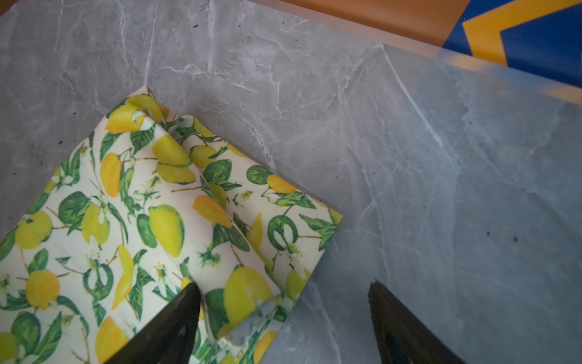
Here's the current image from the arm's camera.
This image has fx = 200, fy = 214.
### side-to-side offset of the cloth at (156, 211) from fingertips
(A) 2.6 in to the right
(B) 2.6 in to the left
(B) 2.6 in to the left

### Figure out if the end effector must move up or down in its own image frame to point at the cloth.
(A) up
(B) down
(A) up

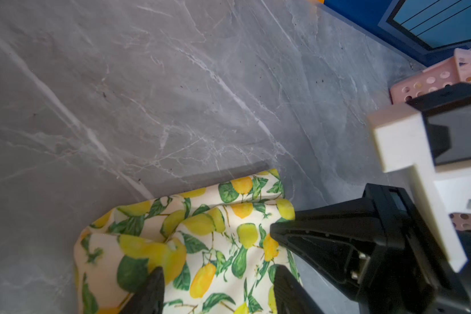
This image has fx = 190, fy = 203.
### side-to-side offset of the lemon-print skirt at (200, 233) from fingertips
0.6 in to the left

